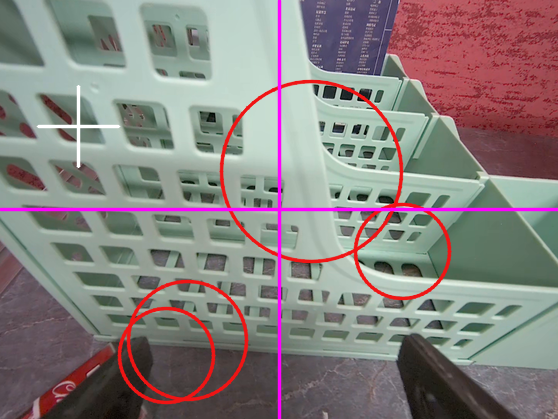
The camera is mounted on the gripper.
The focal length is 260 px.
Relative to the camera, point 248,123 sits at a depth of 7.0 centimeters.
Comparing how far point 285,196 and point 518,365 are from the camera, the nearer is point 285,196.
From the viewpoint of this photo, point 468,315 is 14.0 centimeters away.
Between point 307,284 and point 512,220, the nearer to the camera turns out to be point 307,284.
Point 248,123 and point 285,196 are 2.7 centimeters apart.
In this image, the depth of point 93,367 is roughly 15.0 centimeters.
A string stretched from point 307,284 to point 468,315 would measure 8.9 centimeters.
